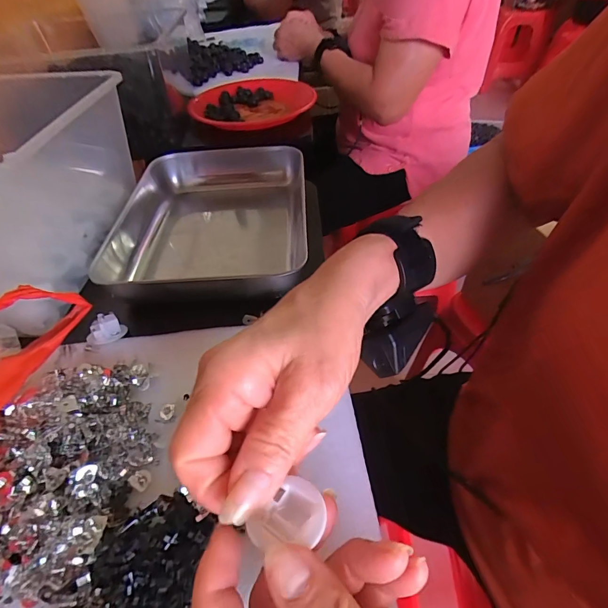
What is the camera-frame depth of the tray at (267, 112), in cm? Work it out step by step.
Edge pixels: (187, 111), (317, 97)
True size parallel to the image plane ≈ 24.2 cm
Size in the image = √((317 - 187)² + (111 - 97)²) = 131 px
Focal length ≈ 370 px
Distance = focal length · true size / size in the image = 370 · 24.2 / 131 = 68.4 cm
